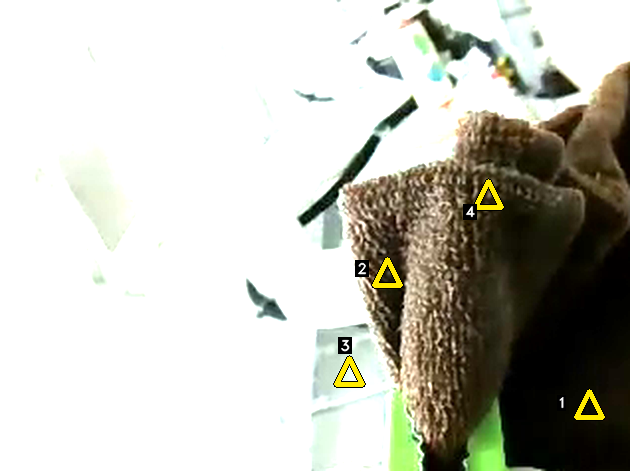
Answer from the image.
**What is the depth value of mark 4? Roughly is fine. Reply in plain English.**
The picture puts mark 4 at a depth of 0.12 m.

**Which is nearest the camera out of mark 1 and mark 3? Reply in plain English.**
Of mark 1 and mark 3, the camera is closer to mark 1.

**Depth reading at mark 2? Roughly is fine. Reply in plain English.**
Mark 2 lies at roughly 0.14 m from the camera.

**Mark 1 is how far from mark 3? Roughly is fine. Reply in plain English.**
The distance from mark 3 to mark 1 is 4.60 m.

